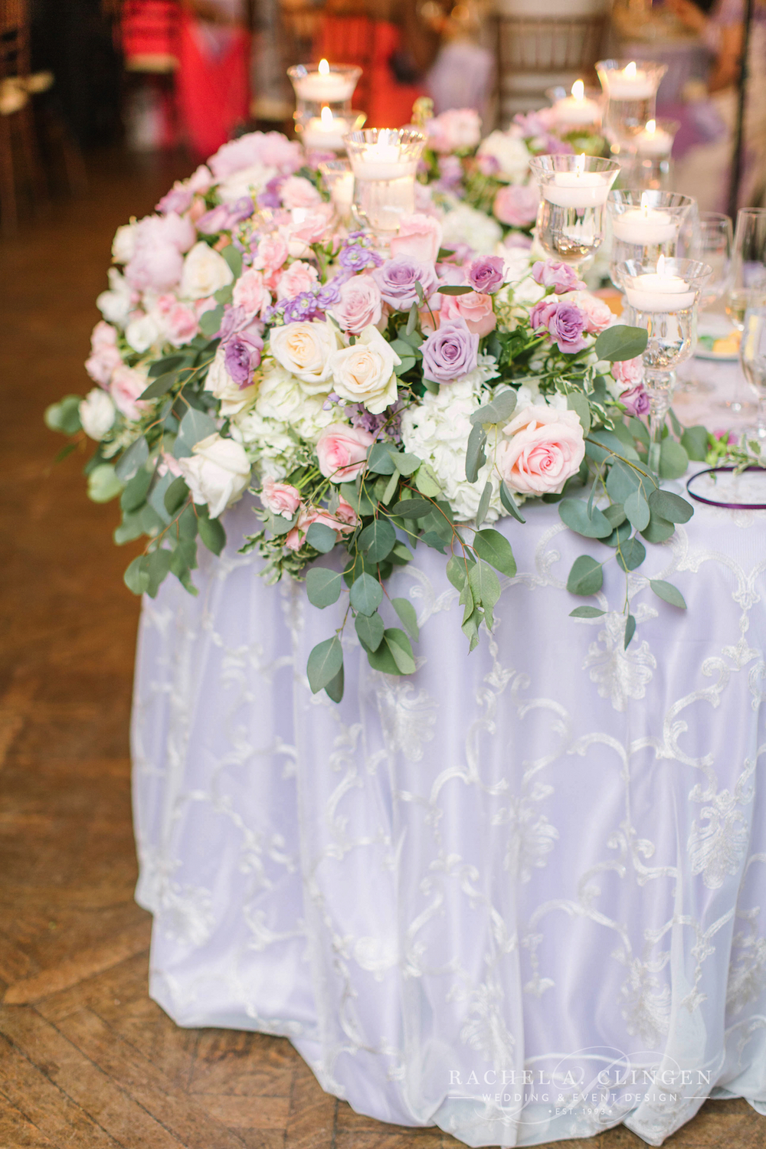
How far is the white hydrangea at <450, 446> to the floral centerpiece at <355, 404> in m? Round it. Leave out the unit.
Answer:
0.1
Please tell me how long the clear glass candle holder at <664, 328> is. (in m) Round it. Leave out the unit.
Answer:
0.2
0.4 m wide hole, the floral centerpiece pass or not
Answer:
no
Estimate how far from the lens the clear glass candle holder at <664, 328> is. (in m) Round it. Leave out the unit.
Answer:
1.4
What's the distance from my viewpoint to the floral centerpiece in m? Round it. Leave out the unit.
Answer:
1.4
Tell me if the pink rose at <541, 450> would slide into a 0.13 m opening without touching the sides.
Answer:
yes
